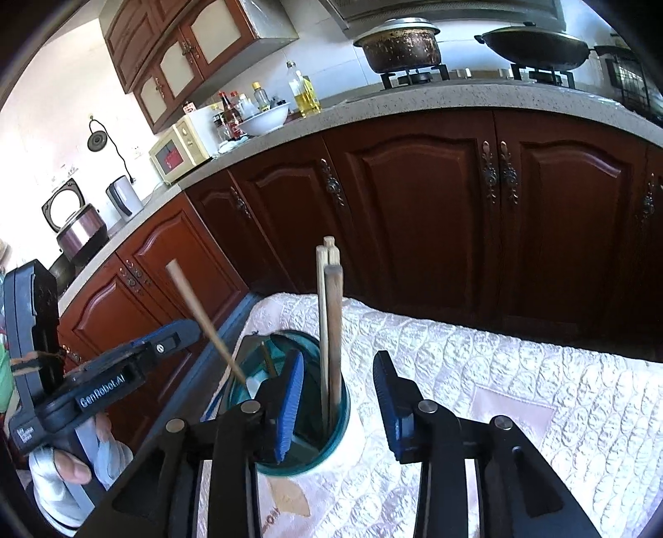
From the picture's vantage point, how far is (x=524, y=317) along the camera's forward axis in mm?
629

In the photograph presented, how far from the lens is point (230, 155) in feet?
2.249

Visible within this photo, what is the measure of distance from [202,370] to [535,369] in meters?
1.345

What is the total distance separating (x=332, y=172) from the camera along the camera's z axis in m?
0.611

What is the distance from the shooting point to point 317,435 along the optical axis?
7.67 inches

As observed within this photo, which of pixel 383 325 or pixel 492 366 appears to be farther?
pixel 383 325

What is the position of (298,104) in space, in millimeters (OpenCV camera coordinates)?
(-136, -747, 794)

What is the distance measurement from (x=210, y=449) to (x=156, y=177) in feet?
5.794

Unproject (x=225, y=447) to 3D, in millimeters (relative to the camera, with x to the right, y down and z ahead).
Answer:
(-32, 45, 60)

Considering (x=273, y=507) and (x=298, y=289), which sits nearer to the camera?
(x=273, y=507)

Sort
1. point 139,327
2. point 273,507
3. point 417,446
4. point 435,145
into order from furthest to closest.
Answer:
1. point 139,327
2. point 435,145
3. point 273,507
4. point 417,446

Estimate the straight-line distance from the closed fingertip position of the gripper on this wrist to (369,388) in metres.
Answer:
0.187

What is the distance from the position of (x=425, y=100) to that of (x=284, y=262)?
0.798 meters

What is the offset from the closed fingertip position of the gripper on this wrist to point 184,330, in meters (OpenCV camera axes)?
(-0.113, -0.010, 0.039)

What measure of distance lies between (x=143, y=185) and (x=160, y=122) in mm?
411

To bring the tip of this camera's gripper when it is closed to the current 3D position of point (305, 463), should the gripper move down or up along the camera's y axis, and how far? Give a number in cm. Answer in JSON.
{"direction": "down", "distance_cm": 9.1}

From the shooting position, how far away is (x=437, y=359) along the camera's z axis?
254 millimetres

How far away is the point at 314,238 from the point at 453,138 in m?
0.543

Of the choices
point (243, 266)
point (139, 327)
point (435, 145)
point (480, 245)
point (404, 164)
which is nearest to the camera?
point (435, 145)

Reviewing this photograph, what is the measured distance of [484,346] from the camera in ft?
0.760

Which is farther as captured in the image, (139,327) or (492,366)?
(139,327)

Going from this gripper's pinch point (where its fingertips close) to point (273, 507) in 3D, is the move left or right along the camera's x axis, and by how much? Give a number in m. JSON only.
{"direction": "left", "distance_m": 0.073}

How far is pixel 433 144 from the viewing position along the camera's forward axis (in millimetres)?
441

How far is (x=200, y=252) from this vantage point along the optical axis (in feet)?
3.574

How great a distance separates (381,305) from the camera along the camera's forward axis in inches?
36.89

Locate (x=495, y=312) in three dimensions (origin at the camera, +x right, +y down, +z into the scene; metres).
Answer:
(0.503, 0.057, 0.683)

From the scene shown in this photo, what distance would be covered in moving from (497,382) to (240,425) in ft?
0.819
